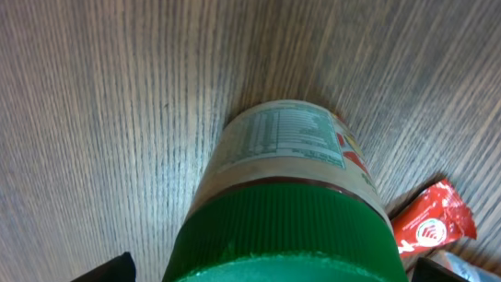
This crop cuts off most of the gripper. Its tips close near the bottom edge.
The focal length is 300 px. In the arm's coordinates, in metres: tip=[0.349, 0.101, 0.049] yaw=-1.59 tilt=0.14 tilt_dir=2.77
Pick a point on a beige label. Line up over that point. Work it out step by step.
Beige label: at (287, 139)
Where the gripper would land: (280, 166)
Gap right in the image ≈ 0.003 m
Gap up in the image ≈ 0.036 m
Image right, in the arm's axes = (cos(yaw), sin(yaw)) = (cos(-1.59), sin(-1.59)) = (-0.019, -1.000)
Image up, in the arm's axes = (-sin(yaw), cos(yaw)) = (1.000, -0.019)
Move = gap right * image right + gap up * image up = 0.003 * (-0.019, -1.000) + 0.036 * (1.000, -0.019) = (0.036, -0.004) m
Target = tip + move = (0.349, 0.101) + (0.036, -0.004) = (0.385, 0.097) m
Length of the move = sqrt(0.036^2 + (-0.004)^2) = 0.036 m
Already lined up (within 0.02 m)? 0.036 >= 0.02, so no
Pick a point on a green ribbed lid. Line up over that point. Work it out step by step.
Green ribbed lid: at (285, 262)
Where the gripper would land: (280, 166)
Gap right in the image ≈ 0.004 m
Gap up in the image ≈ 0.032 m (measured parallel to the ground, though from here the point appears below the landing spot)
Image right, in the arm's axes = (cos(yaw), sin(yaw)) = (cos(-1.59), sin(-1.59)) = (-0.019, -1.000)
Image up, in the arm's axes = (-sin(yaw), cos(yaw)) = (1.000, -0.019)
Move = gap right * image right + gap up * image up = 0.004 * (-0.019, -1.000) + 0.032 * (1.000, -0.019) = (0.032, -0.005) m
Target = tip + move = (0.349, 0.101) + (0.032, -0.005) = (0.381, 0.096) m
Length of the move = sqrt(0.032^2 + (-0.005)^2) = 0.032 m
Already lined up (within 0.02 m)? 0.032 >= 0.02, so no
